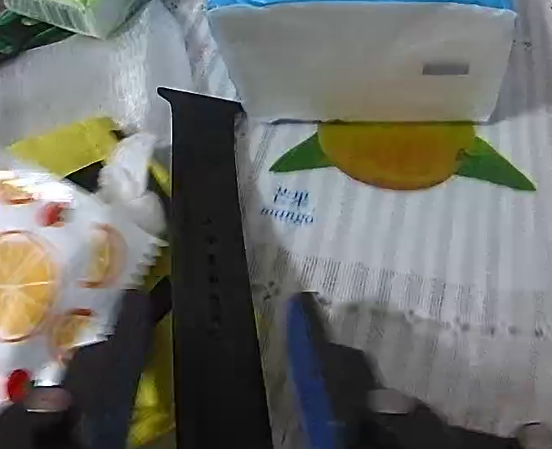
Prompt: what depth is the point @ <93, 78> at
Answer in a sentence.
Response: The point @ <93, 78> has a depth from the camera of 195mm.

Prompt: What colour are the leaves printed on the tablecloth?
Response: The printed leaves are green.

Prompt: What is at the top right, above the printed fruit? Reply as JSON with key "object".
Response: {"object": "white and blue package"}

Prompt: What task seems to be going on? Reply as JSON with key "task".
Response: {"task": "a gripper reaching toward items on a cloth, possibly to pick one up"}

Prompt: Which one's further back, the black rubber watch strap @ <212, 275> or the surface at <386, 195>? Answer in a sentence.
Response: Ranking the black rubber watch strap @ <212, 275> and the surface at <386, 195> by depth, the farther comes out as the surface at <386, 195>.

